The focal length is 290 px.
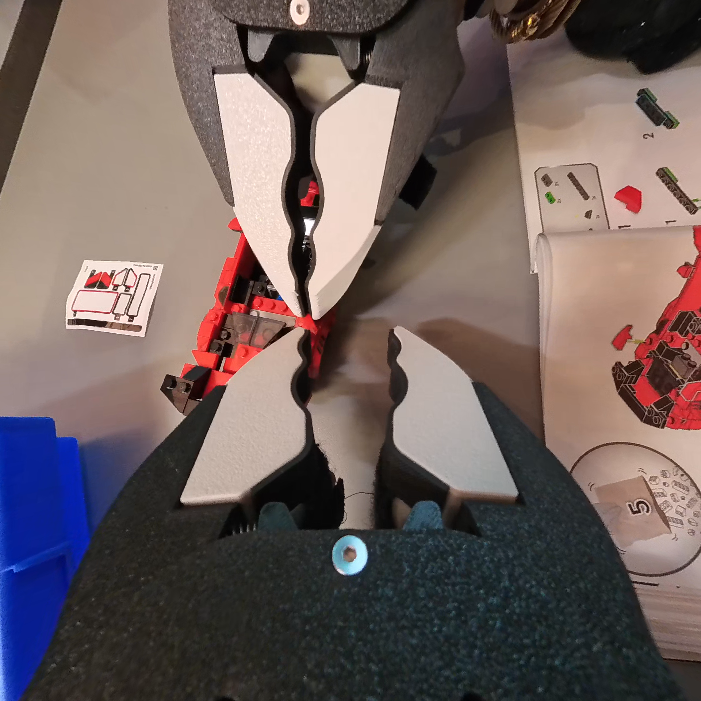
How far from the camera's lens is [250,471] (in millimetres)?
68

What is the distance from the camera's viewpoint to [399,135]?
9.8cm

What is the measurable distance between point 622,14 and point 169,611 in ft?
0.98

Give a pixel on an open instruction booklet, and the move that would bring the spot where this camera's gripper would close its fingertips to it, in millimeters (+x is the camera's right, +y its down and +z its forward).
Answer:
[606, 303], offset (123, -14, -3)

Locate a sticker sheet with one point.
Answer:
[114, 299]

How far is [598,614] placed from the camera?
4.6cm

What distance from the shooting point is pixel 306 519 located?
156 mm

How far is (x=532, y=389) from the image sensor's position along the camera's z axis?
156 millimetres

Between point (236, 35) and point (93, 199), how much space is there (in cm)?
21.3

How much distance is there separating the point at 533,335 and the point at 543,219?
0.07 meters

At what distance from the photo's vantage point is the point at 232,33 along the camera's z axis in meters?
0.09

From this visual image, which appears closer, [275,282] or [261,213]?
[261,213]

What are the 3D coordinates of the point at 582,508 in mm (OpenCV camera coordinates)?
(47, 32, 60)

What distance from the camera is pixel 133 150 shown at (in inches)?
9.11

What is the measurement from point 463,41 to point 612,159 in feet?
0.43

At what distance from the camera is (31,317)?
214mm

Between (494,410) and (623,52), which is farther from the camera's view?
(623,52)

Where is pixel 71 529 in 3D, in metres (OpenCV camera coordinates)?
(-0.146, 0.094, 0.154)

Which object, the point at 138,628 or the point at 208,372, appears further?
the point at 208,372
